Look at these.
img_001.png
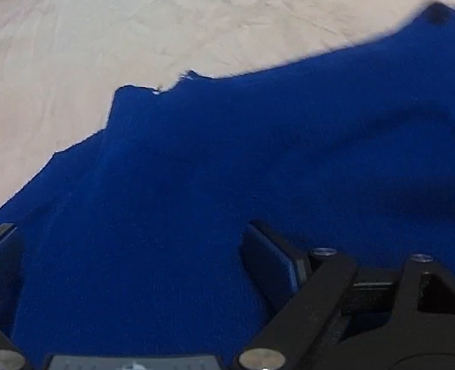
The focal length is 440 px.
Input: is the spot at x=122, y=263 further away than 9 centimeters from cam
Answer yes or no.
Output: Yes
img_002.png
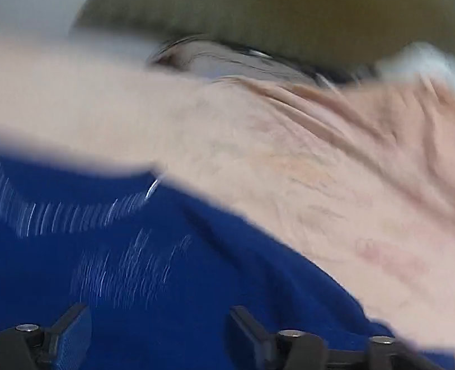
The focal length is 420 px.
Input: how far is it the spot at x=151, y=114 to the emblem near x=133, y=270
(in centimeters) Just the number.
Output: 32.2
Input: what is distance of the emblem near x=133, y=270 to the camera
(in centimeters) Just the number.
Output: 27.9
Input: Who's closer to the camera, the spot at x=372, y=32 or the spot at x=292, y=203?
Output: spot at x=292, y=203
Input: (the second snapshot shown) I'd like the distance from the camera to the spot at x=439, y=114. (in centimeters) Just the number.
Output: 73.0
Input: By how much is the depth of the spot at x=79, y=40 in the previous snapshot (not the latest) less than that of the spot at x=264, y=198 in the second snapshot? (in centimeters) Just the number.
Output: 7.3
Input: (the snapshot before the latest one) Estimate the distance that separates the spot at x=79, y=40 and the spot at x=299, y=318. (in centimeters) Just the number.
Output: 33.4
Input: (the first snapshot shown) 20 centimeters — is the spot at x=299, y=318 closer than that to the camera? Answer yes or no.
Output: Yes
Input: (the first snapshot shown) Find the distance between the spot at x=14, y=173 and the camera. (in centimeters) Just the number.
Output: 22.9
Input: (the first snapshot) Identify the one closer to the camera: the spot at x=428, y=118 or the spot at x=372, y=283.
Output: spot at x=372, y=283
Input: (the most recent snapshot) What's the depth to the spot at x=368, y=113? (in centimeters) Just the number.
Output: 74.9
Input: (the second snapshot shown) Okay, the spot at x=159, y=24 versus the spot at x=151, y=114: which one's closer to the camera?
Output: spot at x=151, y=114
